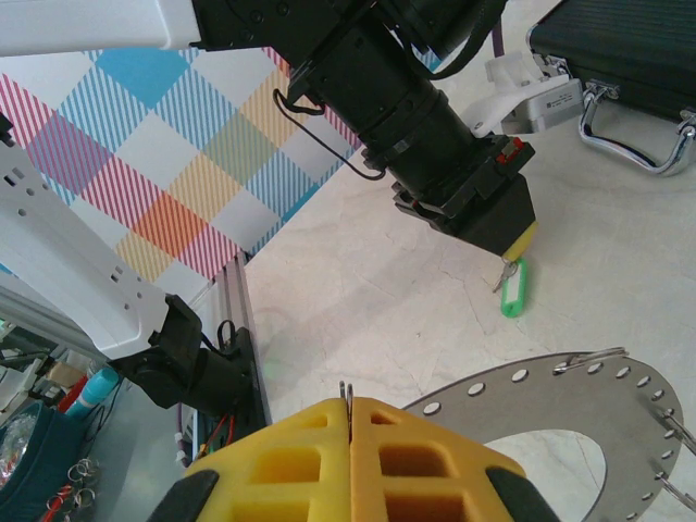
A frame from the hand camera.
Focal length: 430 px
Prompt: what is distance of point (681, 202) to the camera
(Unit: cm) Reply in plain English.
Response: Around 27.9 cm.

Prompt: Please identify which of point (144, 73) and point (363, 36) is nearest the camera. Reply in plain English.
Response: Should be point (363, 36).

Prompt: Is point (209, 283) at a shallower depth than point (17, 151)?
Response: no

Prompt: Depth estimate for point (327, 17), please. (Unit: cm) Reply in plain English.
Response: I'd say 21.1 cm.

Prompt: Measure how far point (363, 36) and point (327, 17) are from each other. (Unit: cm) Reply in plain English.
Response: Roughly 2.8 cm.

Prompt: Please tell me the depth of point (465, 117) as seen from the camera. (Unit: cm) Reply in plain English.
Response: Close to 30.0 cm.

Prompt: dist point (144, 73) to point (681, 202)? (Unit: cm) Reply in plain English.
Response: Around 62.8 cm.

